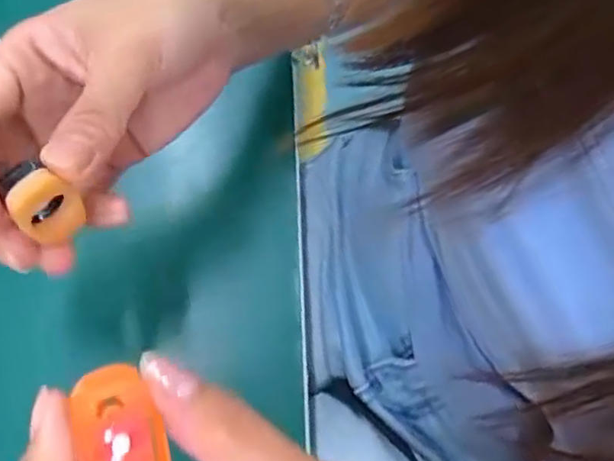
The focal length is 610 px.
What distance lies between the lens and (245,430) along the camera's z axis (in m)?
0.167

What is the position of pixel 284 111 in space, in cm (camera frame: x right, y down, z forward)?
(-1.6, -7.9, 39.9)

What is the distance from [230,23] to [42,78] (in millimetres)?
77

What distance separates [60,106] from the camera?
0.678 ft

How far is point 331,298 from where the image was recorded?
0.445 m

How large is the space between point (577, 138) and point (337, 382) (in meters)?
0.292

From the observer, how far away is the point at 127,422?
148 millimetres

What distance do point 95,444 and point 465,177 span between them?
0.157 metres

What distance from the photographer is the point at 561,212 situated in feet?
0.719

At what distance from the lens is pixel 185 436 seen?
0.166m

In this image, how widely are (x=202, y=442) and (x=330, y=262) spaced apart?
28.8cm

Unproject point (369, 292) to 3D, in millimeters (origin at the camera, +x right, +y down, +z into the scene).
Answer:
(39, 39, 431)

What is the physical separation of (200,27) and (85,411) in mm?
142

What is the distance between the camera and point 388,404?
0.427 meters

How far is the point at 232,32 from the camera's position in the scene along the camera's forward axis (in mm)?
234

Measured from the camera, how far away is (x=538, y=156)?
0.220m

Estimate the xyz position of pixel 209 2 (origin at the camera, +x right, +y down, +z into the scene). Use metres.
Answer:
(-0.039, -0.090, 0.229)
